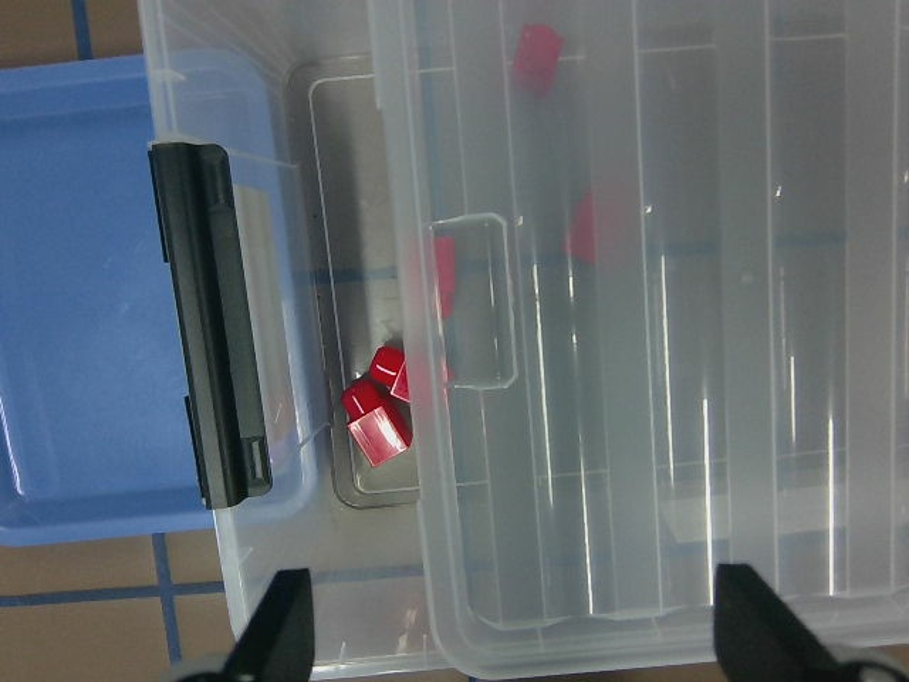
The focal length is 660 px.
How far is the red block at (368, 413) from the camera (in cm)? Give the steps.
True size ≈ 5.9 cm
Endpoints: (350, 385), (395, 454)
Apparent size = √((395 − 350)² + (454 − 385)²) = 82 px
Distance from the camera = focal length × true size / apparent size = 660 × 5.9 / 82 = 47.5 cm
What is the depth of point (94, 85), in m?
0.445
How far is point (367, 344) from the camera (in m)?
0.494
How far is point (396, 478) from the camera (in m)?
0.508
